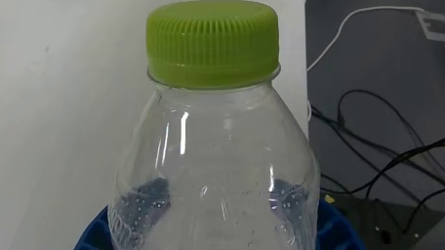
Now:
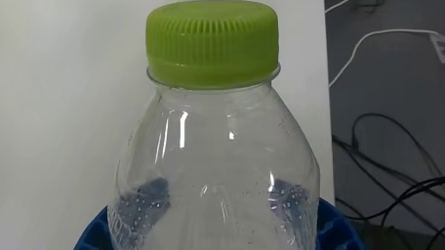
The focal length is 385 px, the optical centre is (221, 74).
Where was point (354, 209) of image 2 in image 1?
[340, 184]
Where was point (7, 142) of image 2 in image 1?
out of view
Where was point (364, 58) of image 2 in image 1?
[350, 35]
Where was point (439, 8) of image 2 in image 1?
out of view
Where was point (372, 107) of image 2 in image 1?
[357, 84]
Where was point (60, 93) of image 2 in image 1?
[16, 55]
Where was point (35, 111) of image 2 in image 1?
out of view
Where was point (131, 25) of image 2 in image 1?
out of view
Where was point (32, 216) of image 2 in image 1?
out of view
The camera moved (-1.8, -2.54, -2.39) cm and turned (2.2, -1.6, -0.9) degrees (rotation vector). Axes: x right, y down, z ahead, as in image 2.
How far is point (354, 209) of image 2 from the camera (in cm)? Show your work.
Same point in image 1: (340, 184)
Lens distortion: small
Corrected for the turn = (340, 184) rotated by (-2.2, 1.6, 0.9) degrees = (351, 203)
Disparity in y = 203 - 209 = -6 px, too small to triangulate
Depth: about 112.8 cm
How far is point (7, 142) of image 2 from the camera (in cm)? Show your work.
Same point in image 1: out of view, so can't triangulate
Depth: about 33.8 cm
